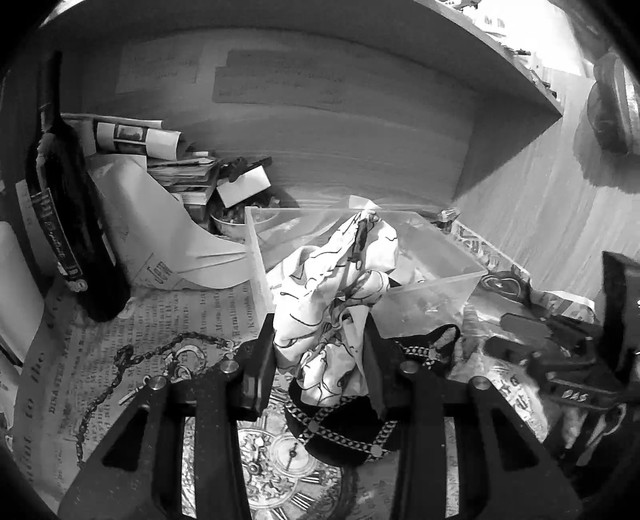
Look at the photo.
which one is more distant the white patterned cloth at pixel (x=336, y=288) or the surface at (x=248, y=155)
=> the surface at (x=248, y=155)
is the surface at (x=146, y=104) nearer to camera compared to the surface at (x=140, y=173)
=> no
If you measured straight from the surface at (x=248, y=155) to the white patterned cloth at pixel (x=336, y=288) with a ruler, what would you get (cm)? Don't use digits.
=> thirty-four centimetres
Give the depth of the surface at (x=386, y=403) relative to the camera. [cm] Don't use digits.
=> six centimetres
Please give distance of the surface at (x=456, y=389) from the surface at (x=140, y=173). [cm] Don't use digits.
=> thirty-one centimetres
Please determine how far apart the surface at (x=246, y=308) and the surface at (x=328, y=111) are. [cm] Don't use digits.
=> thirty-two centimetres
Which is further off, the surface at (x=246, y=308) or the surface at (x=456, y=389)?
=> the surface at (x=246, y=308)
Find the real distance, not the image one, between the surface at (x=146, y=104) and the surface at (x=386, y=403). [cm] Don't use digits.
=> forty-five centimetres
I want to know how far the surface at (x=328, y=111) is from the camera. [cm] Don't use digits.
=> thirty-five centimetres
